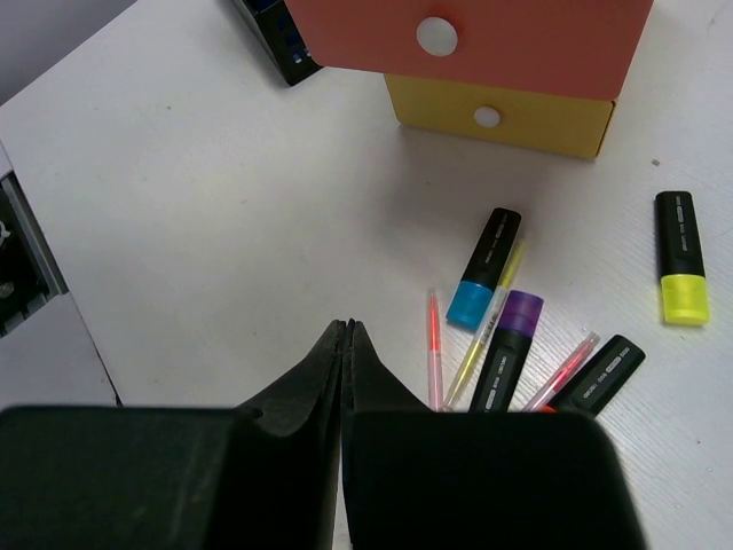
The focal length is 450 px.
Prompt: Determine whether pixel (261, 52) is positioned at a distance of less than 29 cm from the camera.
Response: Nope.

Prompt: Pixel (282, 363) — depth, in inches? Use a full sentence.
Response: In camera coordinates, pixel (282, 363) has a depth of 15.0 in.

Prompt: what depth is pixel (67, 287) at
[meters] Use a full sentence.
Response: The estimated depth of pixel (67, 287) from the camera is 0.480 m.

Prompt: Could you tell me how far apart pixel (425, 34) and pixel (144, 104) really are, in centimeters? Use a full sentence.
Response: The distance separating pixel (425, 34) and pixel (144, 104) is roughly 47.8 cm.

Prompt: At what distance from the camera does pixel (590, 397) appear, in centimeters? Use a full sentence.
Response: Relative to the camera, pixel (590, 397) sits at a depth of 29.9 cm.

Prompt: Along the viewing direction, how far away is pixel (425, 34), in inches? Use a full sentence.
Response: From the lens, pixel (425, 34) is about 8.9 in away.

